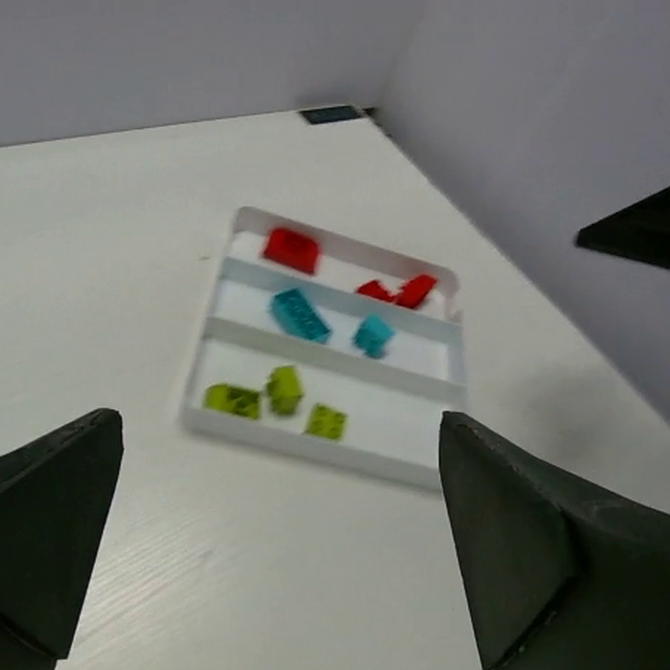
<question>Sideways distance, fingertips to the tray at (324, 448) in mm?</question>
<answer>right: 26</answer>
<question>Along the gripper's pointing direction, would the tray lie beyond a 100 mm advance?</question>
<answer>yep</answer>
